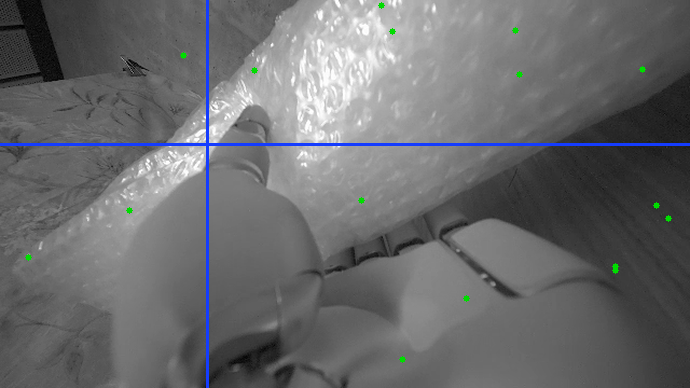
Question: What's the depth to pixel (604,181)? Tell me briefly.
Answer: 16.3 cm, roughly.

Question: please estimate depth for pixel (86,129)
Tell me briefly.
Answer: Close to 53.5 cm.

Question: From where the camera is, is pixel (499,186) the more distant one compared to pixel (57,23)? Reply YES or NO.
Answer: NO

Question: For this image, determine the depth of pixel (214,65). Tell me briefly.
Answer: About 93.2 cm from the camera.

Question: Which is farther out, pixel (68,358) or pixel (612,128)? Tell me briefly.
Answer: I'd go with pixel (68,358).

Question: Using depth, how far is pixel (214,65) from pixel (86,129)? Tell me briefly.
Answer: Straight line: 52.7 cm.

